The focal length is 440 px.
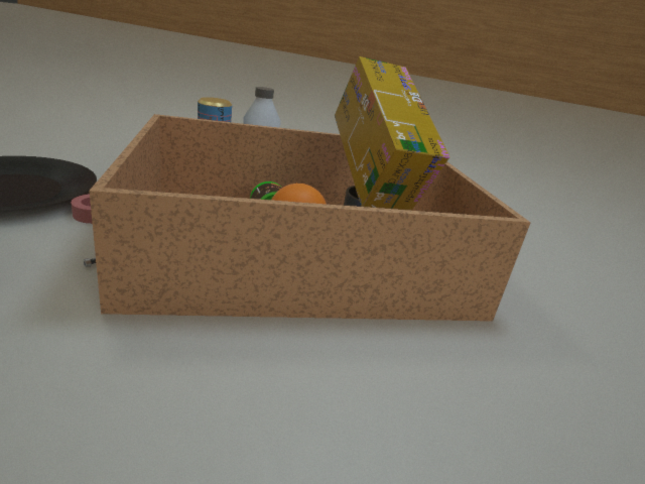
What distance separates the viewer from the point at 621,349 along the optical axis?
47.3 centimetres

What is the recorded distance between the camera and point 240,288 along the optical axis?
41.4cm

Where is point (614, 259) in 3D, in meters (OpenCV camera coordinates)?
(0.461, 0.028, 0.695)

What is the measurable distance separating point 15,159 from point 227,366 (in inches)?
21.34

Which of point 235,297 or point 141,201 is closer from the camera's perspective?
point 141,201

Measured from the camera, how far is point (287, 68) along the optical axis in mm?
2683

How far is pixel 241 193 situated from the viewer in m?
0.677

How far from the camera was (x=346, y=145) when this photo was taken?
21.81 inches

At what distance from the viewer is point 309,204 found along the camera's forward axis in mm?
392

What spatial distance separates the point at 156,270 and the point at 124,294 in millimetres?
39

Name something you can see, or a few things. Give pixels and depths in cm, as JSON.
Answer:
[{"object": "box", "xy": [388, 136], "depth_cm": 45.3}]

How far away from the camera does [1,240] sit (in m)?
0.489

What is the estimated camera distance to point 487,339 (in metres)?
0.454

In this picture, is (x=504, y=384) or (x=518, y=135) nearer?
(x=504, y=384)

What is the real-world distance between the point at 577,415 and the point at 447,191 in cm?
30.6

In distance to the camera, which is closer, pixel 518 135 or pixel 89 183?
pixel 89 183

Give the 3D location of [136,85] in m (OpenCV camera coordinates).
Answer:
(-0.612, -0.516, 1.451)

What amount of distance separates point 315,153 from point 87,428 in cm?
47.6
